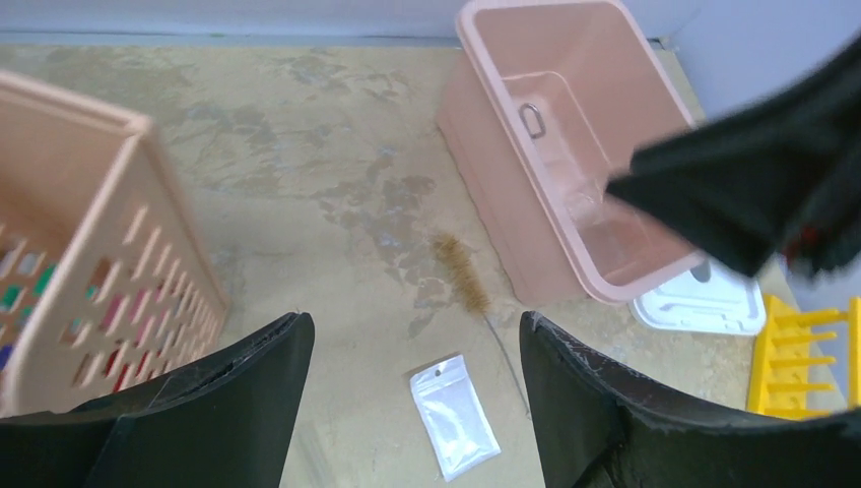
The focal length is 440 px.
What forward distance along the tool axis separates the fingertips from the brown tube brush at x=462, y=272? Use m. I'd say 0.207 meters.
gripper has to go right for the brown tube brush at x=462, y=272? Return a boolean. True
